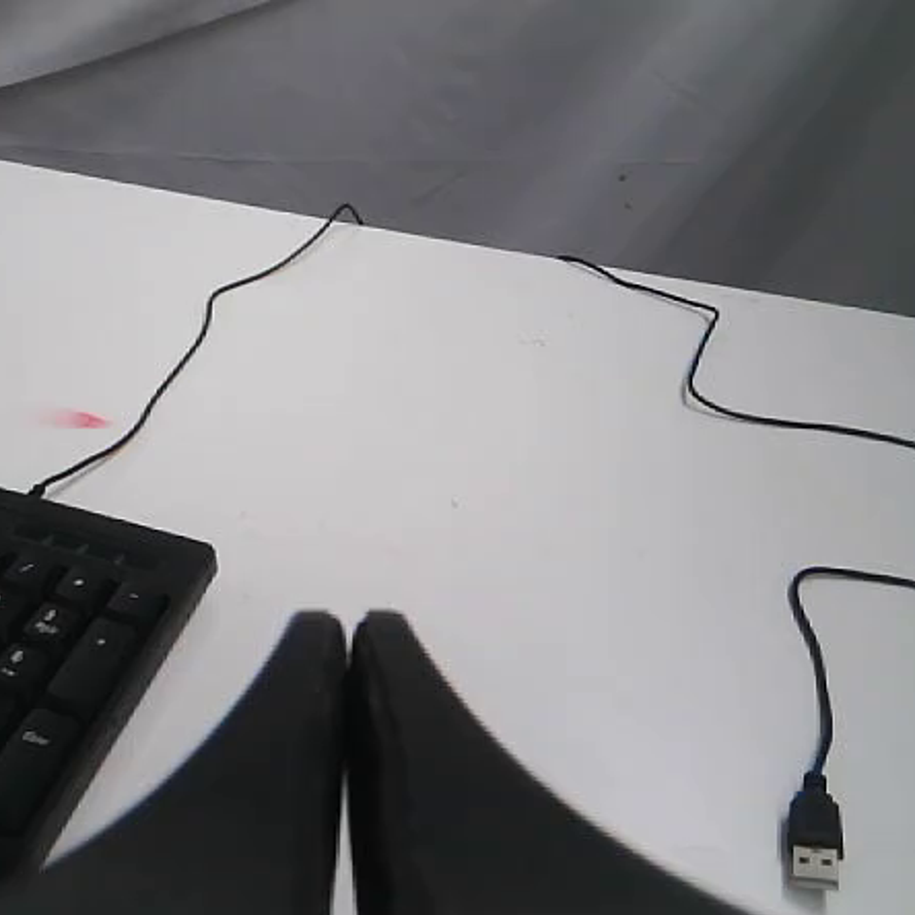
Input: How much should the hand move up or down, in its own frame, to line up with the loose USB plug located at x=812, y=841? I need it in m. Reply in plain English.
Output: The up/down offset of the loose USB plug located at x=812, y=841 from the tool axis, in the tool frame, is 0.14 m down.
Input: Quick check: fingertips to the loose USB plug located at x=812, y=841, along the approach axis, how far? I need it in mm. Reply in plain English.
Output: Along the gripper's pointing direction, the loose USB plug located at x=812, y=841 lies ahead of the fingertips by 147 mm.
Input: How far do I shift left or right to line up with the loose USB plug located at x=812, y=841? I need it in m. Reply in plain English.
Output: The left-right offset of the loose USB plug located at x=812, y=841 with respect to the end effector is 0.14 m right.
